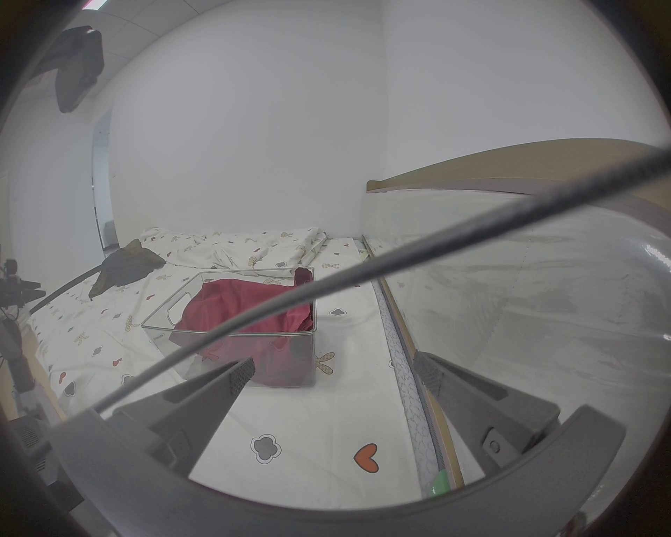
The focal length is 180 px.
Query: nearer the camera? pixel 415,179 or pixel 282,215
Result: pixel 415,179
Query: Give the depth of pixel 412,120 relative to the camera.
Result: 63.9 centimetres
Query: Q: distance between pixel 276,262 and pixel 415,179?
Result: 62.4 centimetres
Query: In this image, which is closer: pixel 276,262 or pixel 240,196?
Result: pixel 276,262
Query: Next, the distance between pixel 319,120 and pixel 260,187.
Result: 62.8 centimetres
Query: How far is pixel 319,120 from me, looking through this camera?
Result: 102.2 centimetres
Query: what is distance of pixel 260,187 to the camera
Result: 119.3 centimetres
